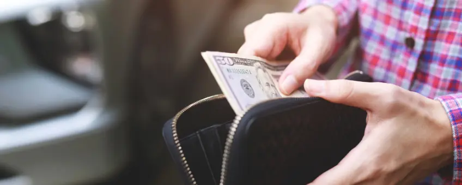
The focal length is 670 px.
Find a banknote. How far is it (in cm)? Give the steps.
Location: (248, 78)
Edge pixels: (204, 59), (307, 95)
Size in the image = sqrt((307 - 204)^2 + (95 - 59)^2) = 109 px
Physical size: about 9.2 cm
Distance from the camera = focal length * physical size / size in the image = 670 * 9.2 / 109 = 56.6 cm
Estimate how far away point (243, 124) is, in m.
0.503
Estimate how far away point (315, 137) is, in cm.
54.7
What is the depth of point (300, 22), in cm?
65.0
